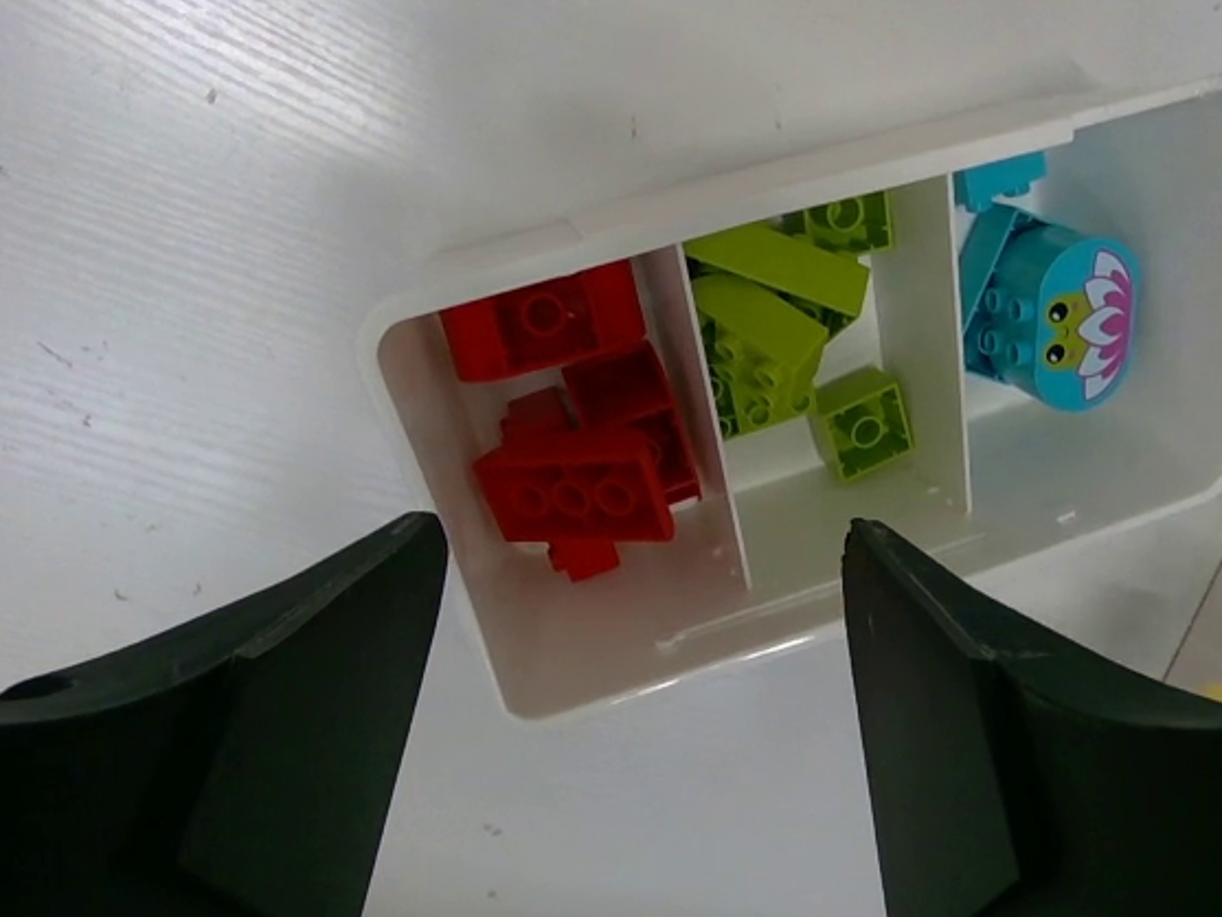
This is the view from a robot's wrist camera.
<question>So the gripper opens to 6 centimeters. Is the lime green brick at pixel (x=863, y=433) too wide for it?
A) Yes
B) No</question>
<answer>B</answer>
<question>Does the lime green brick at pixel (x=863, y=433) have to shift right or left so it's in the horizontal middle of the photo?
A) left
B) right</question>
<answer>A</answer>
